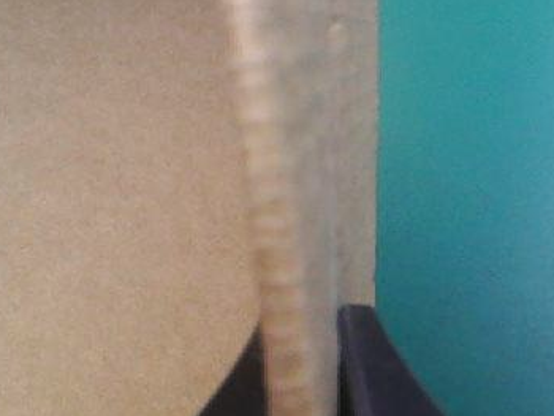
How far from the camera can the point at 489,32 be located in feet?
1.592

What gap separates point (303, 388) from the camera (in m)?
0.093

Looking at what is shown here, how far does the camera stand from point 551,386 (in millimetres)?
398

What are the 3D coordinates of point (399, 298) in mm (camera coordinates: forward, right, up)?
(455, 71, -52)

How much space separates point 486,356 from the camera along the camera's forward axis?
1.375ft

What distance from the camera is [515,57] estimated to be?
1.541 ft

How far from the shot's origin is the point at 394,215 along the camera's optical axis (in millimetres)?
475

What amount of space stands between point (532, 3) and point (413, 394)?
1.427 ft

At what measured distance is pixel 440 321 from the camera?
1.438 ft

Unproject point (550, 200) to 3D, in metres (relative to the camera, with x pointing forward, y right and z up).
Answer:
(0.431, 0.152, 0.004)

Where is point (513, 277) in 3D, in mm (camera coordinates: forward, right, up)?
(426, 129, -38)

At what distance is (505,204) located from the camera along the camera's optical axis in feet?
1.452

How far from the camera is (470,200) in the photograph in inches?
17.88

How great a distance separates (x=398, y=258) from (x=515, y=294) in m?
0.072
